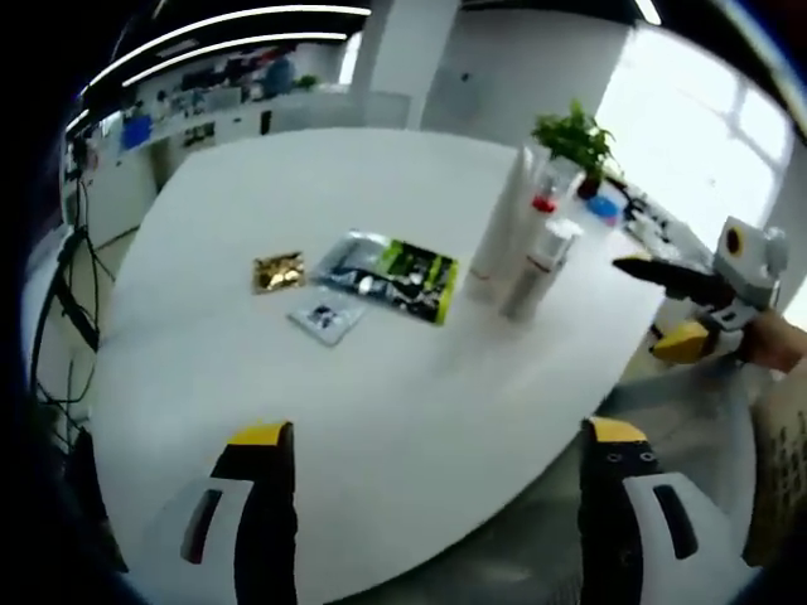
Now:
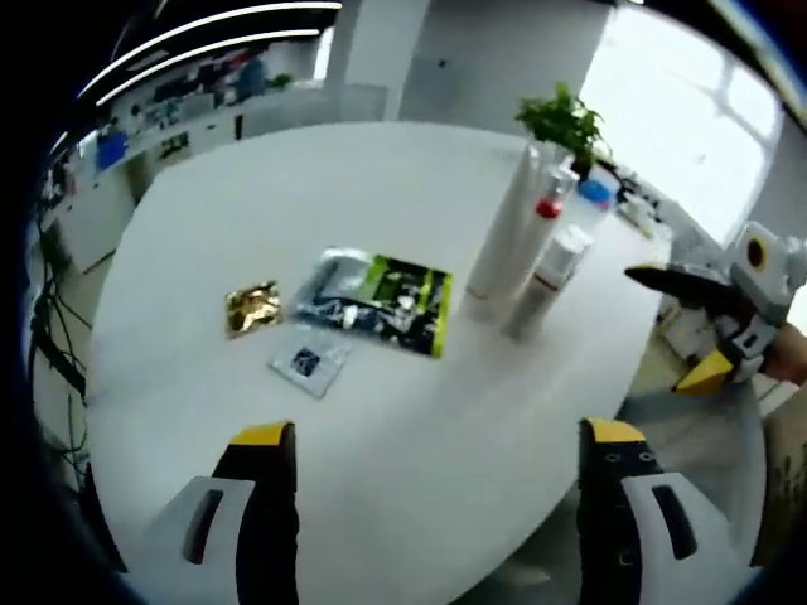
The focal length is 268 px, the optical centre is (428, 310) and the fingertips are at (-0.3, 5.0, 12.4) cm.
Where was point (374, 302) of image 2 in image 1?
[388, 275]
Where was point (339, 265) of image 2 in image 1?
[359, 244]
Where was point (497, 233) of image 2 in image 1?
[496, 222]
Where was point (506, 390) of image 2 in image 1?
[501, 359]
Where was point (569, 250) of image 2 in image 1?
[559, 236]
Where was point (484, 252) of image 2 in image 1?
[485, 238]
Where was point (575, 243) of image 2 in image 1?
[565, 232]
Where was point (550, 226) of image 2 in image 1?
[546, 220]
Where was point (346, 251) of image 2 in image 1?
[366, 234]
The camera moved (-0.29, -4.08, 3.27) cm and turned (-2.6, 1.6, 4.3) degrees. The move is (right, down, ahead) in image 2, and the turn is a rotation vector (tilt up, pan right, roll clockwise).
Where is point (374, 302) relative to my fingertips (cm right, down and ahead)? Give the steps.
In image 1: (388, 275)
Lens distortion: small
Corrected for the turn = (388, 275) rotated by (2.6, -1.6, -4.3) degrees = (377, 266)
Parallax in y = 266 - 302 = -36 px
Pixels from centre = 266 - 310 = -44 px
Depth = (focal length * move down - pixels from centre * move ahead) / parallax = (268 * (-4.08) - (-44) * 3.27) / (-36) = (-1093.44 - (-143.88)) / (-36) = -949.56 / (-36) = 26.4 cm
Right of the camera = (x - centre x) * depth / focal length = (374 - 428) * 26.4 / 268 = -5.3 cm
Down from the camera = (y - centre y) * depth / focal length = (302 - 310) * 26.4 / 268 = -0.8 cm
Offset = (right, down, depth) - fingertips = (-5.3, -0.8, 26.4) - (-0.3, 5.0, 12.4) = (-5.0, -5.8, 14.0) cm
Between the fingers? no
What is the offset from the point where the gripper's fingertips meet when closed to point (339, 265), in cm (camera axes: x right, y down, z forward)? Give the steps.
In image 1: (359, 244)
Lens distortion: small
Corrected for the turn = (359, 244) rotated by (2.6, -1.6, -4.3) degrees = (345, 236)
Parallax in y = 236 - 265 = -29 px
Pixels from centre = 236 - 310 = -74 px
Depth = (focal length * move down - pixels from centre * move ahead) / parallax = (268 * (-4.08) - (-74) * 3.27) / (-29) = (-1093.44 - (-241.98)) / (-29) = -851.46 / (-29) = 29.4 cm
Right of the camera: about -10.3 cm
Down from the camera: about -5.1 cm
Offset = (right, down, depth) - fingertips = (-10.3, -5.1, 29.4) - (-0.3, 5.0, 12.4) = (-10.0, -10.1, 17.0) cm
Between the fingers? no
